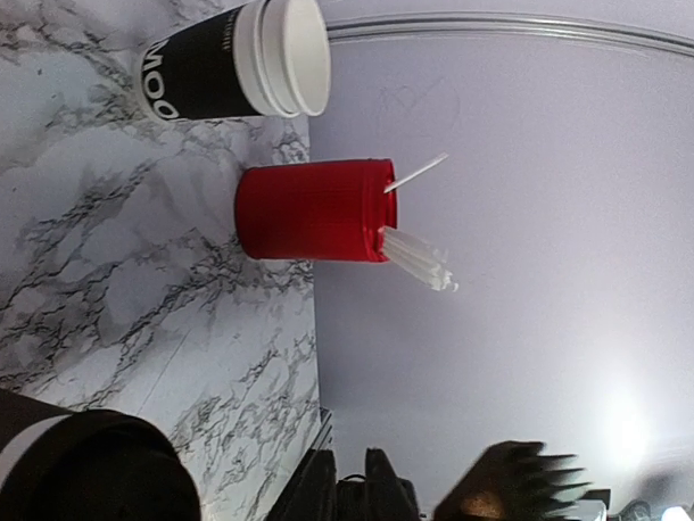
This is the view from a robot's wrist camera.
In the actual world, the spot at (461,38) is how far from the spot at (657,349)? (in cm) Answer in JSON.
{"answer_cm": 69.1}

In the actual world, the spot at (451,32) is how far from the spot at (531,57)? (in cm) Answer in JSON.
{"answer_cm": 15.0}

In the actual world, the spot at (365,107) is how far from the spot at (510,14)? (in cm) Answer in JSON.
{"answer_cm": 31.5}

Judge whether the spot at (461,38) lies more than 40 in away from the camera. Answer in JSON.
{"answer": false}

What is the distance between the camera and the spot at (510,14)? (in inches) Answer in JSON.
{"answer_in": 21.0}

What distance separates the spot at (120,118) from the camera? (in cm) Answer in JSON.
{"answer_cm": 22.0}

